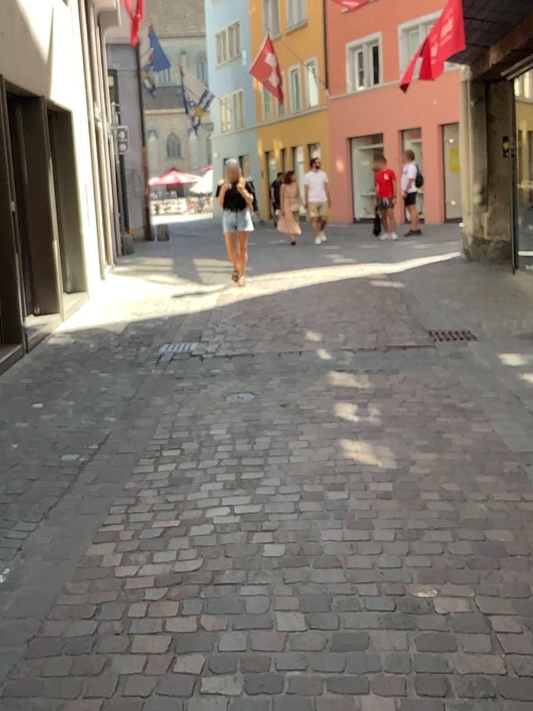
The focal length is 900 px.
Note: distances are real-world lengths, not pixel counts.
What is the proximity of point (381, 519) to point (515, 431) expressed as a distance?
4.58 feet

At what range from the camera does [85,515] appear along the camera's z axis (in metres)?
3.83

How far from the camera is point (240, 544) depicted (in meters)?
3.44

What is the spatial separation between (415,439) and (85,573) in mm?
2011

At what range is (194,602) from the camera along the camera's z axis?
2.99 m

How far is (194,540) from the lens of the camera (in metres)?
3.50

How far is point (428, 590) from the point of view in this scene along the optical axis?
9.91 ft

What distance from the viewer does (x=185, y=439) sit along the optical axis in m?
4.86

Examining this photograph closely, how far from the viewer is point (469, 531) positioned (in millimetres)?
3493

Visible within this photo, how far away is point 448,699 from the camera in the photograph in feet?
7.91

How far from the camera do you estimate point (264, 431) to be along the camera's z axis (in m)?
4.93

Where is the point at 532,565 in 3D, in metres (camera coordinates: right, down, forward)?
(0.91, 0.72, 3.20)

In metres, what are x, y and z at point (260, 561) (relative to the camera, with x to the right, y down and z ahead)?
(-0.02, 0.73, 3.29)

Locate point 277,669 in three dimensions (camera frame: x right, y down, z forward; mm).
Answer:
(28, 866, 2567)
